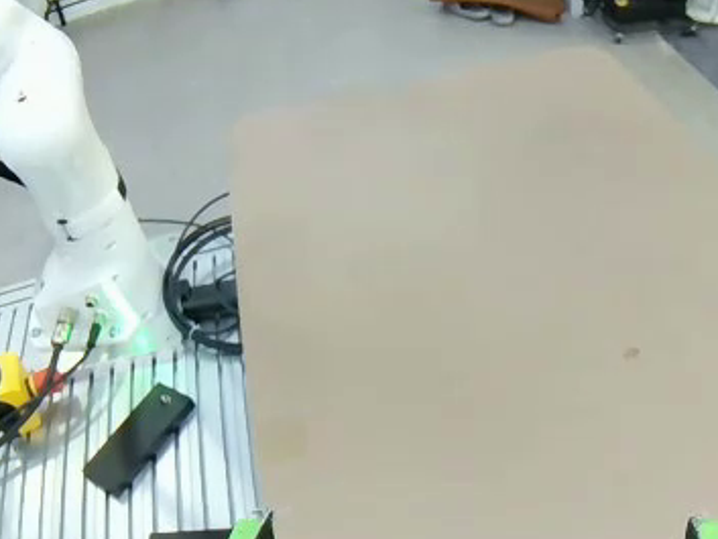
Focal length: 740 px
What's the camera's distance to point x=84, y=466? 813 millimetres
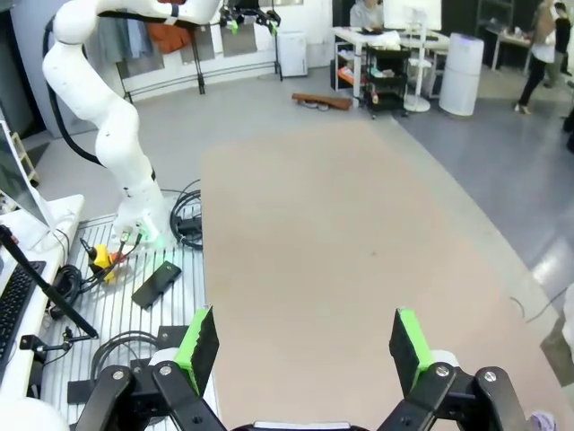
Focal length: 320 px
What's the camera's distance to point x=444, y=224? 719 millimetres
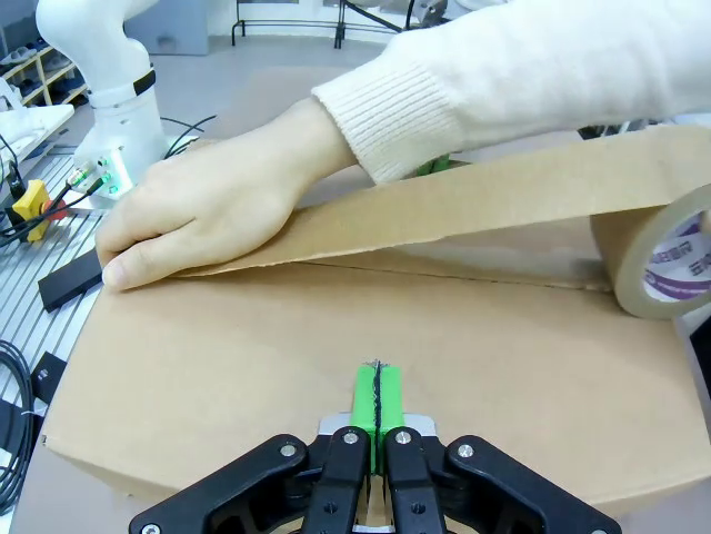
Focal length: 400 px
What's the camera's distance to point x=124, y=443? 136 millimetres
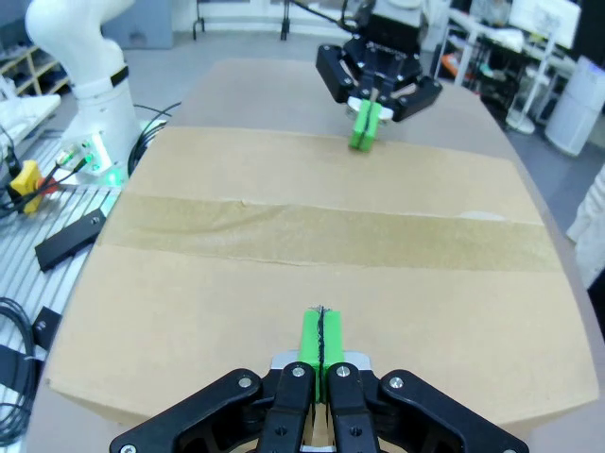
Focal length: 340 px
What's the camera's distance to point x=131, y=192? 223 millimetres
